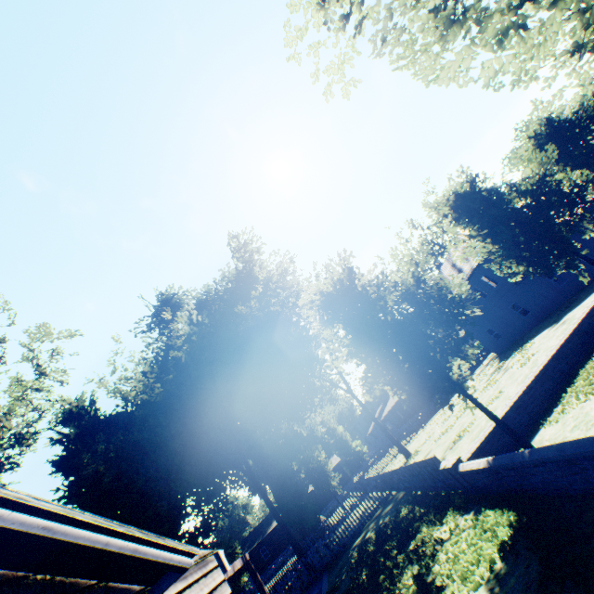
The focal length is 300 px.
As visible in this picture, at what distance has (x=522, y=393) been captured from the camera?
9727 millimetres

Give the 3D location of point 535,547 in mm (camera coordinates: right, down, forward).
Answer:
(3989, 4175, 4957)

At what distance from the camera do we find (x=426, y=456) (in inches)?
773

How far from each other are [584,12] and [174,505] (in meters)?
33.7

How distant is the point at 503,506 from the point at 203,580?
260 inches

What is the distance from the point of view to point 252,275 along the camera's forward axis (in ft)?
137

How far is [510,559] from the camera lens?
5.31 metres

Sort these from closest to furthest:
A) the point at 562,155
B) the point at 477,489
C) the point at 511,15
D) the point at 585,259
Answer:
the point at 511,15 < the point at 477,489 < the point at 585,259 < the point at 562,155

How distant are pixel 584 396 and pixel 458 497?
15.4ft

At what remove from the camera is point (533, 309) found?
2631 centimetres

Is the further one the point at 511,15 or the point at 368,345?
the point at 368,345

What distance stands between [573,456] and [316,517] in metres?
21.7

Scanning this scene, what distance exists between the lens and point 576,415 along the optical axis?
296 inches

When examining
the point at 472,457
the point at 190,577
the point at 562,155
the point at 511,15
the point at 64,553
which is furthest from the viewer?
the point at 562,155

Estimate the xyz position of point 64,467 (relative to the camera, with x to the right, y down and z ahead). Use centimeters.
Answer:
(-2125, 1556, 2714)

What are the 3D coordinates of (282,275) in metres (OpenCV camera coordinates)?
(-1.78, -2.69, 36.69)

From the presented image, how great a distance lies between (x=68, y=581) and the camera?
2803mm

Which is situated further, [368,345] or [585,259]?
[585,259]

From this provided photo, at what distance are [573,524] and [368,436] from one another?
74481 mm

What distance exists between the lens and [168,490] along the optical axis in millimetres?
25594

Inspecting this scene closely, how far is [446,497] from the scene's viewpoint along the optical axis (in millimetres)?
10172

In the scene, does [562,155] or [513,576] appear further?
[562,155]

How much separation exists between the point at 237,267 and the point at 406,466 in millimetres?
31464
